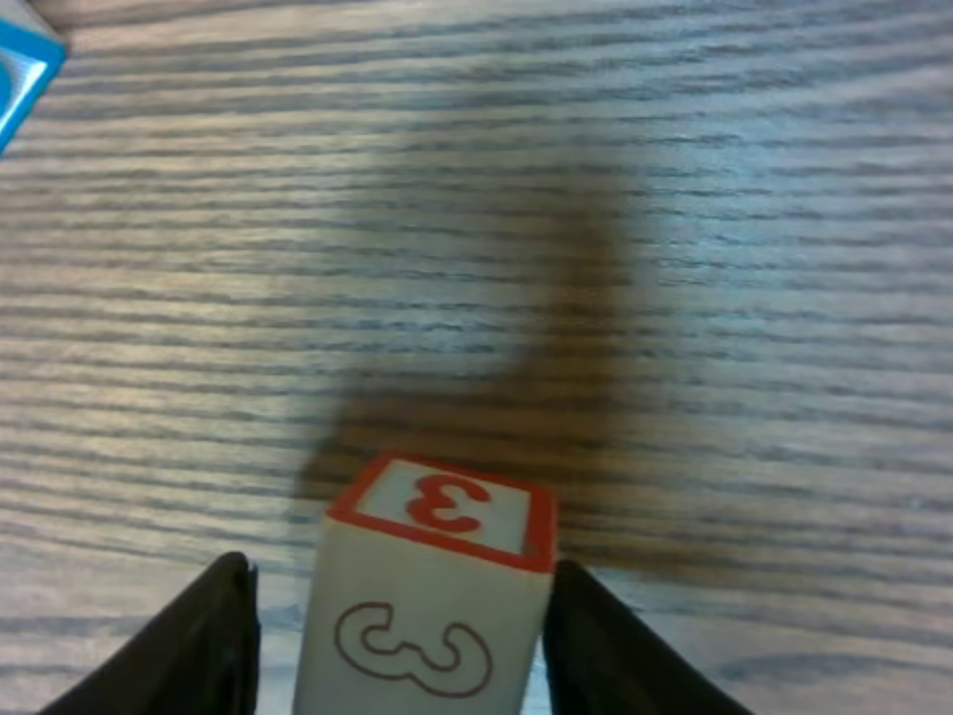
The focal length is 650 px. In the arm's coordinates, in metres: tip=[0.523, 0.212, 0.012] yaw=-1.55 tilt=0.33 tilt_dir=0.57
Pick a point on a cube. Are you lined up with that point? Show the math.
Cube: pixel (431, 582)
Where the gripper would land: (413, 591)
Offset right in the picture: about 0.004 m
Offset up in the picture: about 0.009 m
Picture right, in the arm's axes = (cos(yaw), sin(yaw)) = (cos(-1.55), sin(-1.55)) = (0.021, -1.000)
Picture up, in the arm's axes = (-sin(yaw), cos(yaw)) = (1.000, 0.021)
Move = offset right * picture right + offset up * picture up = 0.004 * (0.021, -1.000) + 0.009 * (1.000, 0.021) = (0.009, -0.004) m
New position = tip + move = (0.523, 0.212) + (0.009, -0.004) = (0.532, 0.208) m
Distance to move = sqrt(0.009^2 + (-0.004)^2) = 0.010 m
Lined up (within 0.02 m)? 0.010 < 0.02, so yes
